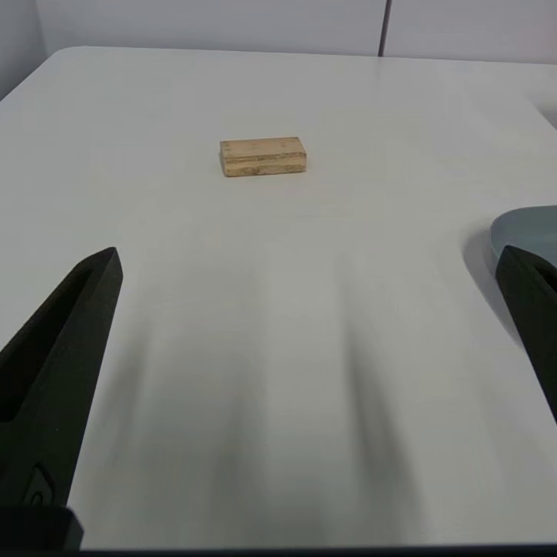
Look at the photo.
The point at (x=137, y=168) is 0.0 inches above the table.
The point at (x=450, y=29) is 1.2 inches above the table.
